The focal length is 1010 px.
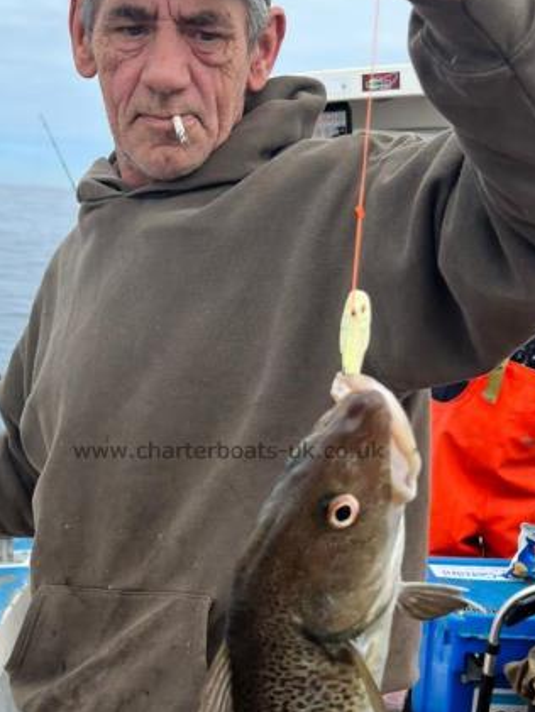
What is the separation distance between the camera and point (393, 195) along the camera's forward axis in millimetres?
1925

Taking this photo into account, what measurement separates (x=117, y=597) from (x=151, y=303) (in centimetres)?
63

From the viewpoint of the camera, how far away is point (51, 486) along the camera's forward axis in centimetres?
218

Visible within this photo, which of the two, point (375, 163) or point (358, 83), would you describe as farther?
point (358, 83)

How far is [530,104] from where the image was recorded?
59.9 inches

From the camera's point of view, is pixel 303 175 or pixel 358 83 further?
pixel 358 83

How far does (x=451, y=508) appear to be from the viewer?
5.64m

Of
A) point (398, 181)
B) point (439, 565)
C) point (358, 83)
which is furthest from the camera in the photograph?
point (358, 83)

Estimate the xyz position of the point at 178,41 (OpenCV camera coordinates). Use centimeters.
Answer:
(-19, -65, 215)

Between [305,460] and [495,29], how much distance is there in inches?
26.8

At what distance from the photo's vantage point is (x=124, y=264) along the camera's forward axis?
2.22 metres

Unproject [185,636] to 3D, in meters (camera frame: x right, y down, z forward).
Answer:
(-0.17, 0.56, 1.97)

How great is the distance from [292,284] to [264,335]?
11 centimetres

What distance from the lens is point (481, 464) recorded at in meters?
5.52

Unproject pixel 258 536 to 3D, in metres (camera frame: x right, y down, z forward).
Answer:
(-0.01, 0.29, 1.57)

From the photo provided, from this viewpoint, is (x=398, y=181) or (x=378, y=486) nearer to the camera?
(x=378, y=486)

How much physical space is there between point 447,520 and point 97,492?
3.86m

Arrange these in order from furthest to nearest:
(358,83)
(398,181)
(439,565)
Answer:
(358,83) → (439,565) → (398,181)

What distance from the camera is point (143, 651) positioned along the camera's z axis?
201 centimetres

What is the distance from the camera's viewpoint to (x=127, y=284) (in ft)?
7.17

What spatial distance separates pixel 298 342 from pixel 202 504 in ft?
1.23

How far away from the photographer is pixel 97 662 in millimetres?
2078

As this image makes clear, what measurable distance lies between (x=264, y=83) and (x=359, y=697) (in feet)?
4.67
